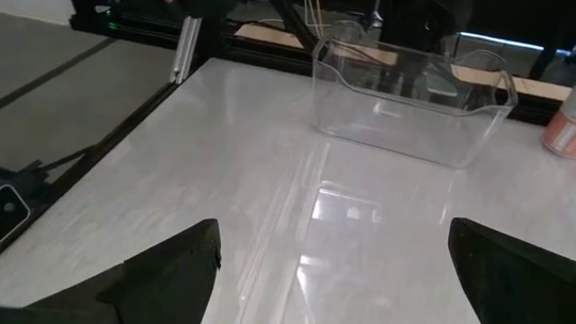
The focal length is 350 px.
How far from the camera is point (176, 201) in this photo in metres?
0.379

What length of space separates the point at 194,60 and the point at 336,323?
496 millimetres

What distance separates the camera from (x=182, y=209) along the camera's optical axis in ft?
1.220

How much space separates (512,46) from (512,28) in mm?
134

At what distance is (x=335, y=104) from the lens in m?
0.451

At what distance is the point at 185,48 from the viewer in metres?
0.570

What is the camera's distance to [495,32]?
8.165 feet

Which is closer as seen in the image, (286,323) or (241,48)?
(286,323)

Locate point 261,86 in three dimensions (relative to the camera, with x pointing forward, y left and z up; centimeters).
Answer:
(57.3, 4.2, 12.2)

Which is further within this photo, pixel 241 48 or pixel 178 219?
pixel 241 48

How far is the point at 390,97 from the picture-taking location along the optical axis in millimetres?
418

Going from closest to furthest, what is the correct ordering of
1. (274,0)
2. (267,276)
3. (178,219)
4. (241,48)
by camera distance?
(267,276), (178,219), (274,0), (241,48)

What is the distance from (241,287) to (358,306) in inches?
4.20

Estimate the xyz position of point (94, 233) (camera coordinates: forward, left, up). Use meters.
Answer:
(0.343, 0.188, -0.070)

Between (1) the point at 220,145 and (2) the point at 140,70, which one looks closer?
(1) the point at 220,145

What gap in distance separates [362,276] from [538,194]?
10.97 inches

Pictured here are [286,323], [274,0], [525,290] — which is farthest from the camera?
[274,0]

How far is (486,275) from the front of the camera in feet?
0.275

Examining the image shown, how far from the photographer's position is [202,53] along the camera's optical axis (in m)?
0.629

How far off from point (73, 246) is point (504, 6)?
2922 mm

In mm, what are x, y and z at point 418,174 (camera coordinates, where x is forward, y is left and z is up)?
(439, -169, -16)

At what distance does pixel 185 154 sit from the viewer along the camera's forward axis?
438 millimetres

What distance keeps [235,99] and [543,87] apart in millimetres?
588
